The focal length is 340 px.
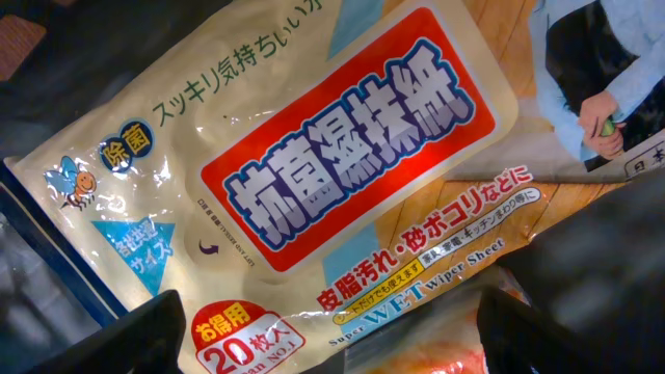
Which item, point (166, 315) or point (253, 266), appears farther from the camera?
point (253, 266)

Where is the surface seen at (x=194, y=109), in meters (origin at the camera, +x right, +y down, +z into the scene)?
(-0.042, -0.024, 0.102)

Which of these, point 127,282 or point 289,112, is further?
point 127,282

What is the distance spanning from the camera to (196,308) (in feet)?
0.381

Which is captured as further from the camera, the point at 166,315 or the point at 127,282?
the point at 127,282

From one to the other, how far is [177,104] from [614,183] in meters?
0.135

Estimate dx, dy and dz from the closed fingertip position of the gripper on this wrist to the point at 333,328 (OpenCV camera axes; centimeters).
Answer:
(0.1, 1.6, 2.2)

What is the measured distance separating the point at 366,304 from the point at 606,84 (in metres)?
0.096

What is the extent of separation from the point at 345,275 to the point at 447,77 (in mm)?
69

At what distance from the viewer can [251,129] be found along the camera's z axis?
102 millimetres

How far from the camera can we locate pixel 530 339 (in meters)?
0.071

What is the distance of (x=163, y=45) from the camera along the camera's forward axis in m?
0.131

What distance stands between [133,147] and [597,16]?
0.138 m

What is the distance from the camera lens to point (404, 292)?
0.115 metres

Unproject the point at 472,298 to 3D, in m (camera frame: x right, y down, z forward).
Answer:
(0.049, 0.039, 0.118)

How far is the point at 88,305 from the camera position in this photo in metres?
0.132

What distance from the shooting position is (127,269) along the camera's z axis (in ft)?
0.392

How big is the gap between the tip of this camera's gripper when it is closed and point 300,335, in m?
0.031

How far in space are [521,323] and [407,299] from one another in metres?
0.046

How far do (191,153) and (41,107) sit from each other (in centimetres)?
8.4

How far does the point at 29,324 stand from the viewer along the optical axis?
160mm

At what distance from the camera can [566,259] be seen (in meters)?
0.132

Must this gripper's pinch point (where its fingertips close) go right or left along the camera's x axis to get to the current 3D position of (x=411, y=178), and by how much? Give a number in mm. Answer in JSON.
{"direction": "right", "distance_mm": 25}

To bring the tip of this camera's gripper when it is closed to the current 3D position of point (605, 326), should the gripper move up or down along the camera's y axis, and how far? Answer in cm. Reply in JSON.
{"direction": "down", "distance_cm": 2.2}

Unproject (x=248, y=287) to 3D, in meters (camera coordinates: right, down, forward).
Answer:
(-0.028, 0.033, 0.113)
